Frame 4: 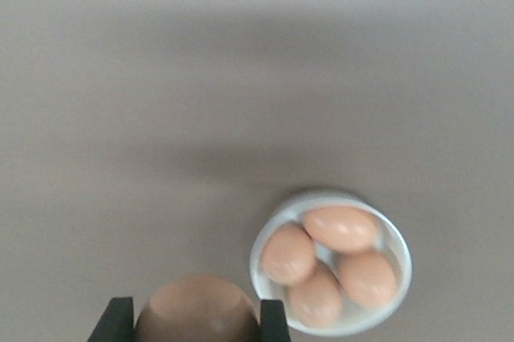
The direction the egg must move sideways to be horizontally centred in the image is left.
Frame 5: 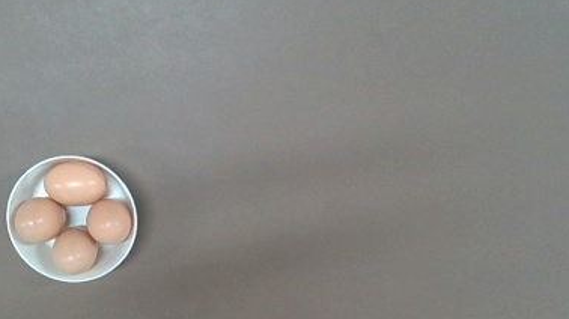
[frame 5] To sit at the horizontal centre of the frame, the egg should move right.
